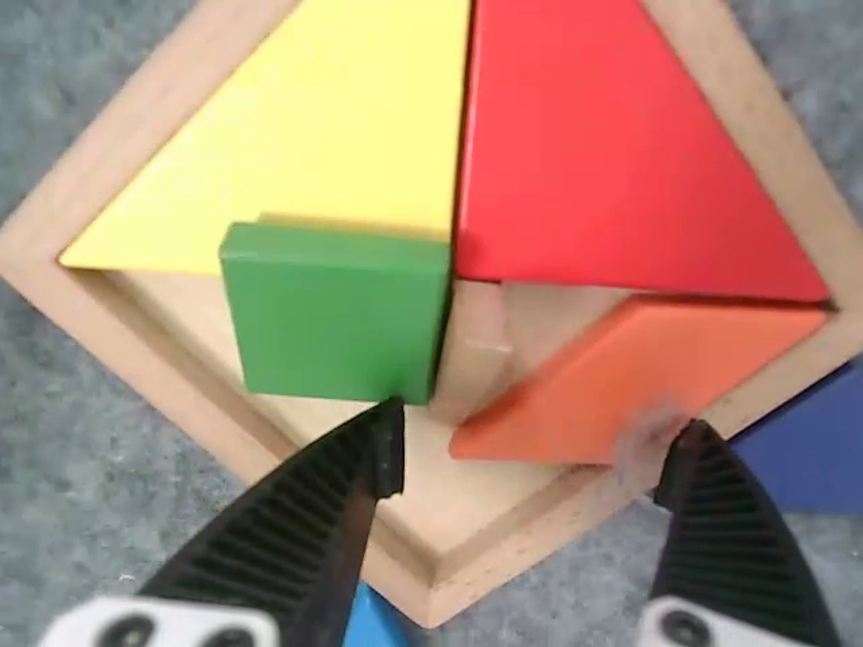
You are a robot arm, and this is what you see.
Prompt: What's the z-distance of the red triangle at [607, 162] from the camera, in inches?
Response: Along the camera's viewing axis, the red triangle at [607, 162] is 4.0 inches out.

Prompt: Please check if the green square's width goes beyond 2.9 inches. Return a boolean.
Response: false

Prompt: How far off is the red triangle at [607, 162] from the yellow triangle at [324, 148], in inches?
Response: The distance of the yellow triangle at [324, 148] from the red triangle at [607, 162] is about 1.9 inches.

